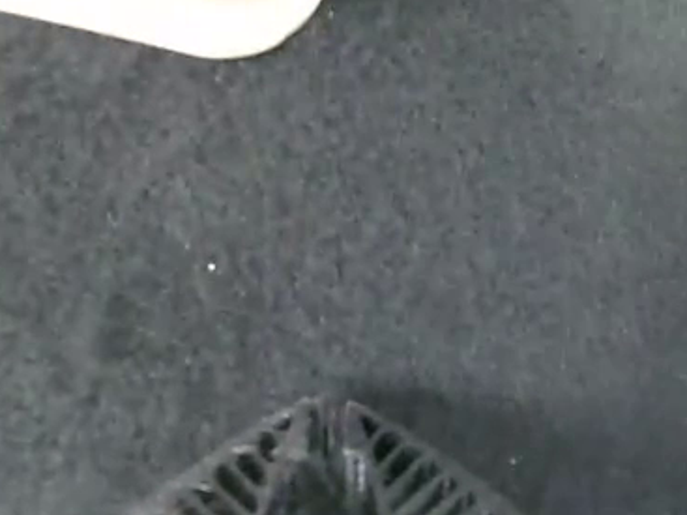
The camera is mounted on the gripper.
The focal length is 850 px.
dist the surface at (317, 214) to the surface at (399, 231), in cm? ~1.3 centimetres
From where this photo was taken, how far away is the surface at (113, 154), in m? ~0.126 metres
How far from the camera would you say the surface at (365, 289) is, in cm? ~12.8 centimetres
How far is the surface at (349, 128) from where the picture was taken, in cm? ~12.9 centimetres
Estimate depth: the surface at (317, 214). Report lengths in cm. ~12.8 centimetres
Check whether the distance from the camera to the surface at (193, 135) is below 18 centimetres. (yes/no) yes
